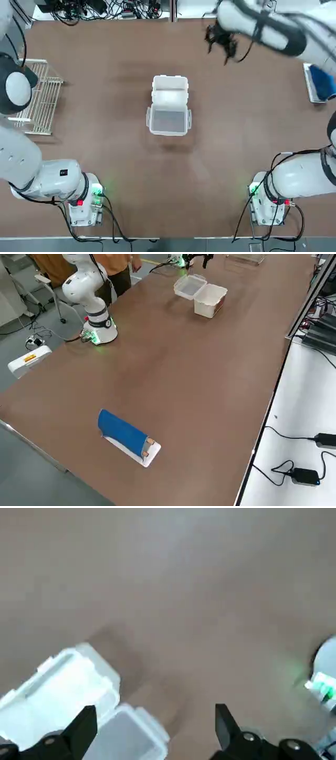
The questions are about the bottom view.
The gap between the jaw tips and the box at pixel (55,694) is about 43 cm.
